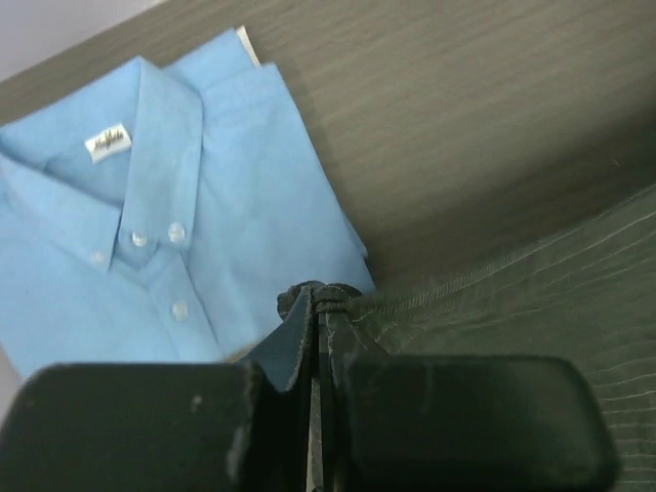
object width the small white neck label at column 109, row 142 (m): 0.019
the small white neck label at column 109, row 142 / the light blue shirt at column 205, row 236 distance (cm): 10.3
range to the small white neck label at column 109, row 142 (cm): 30.1
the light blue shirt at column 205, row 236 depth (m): 0.297
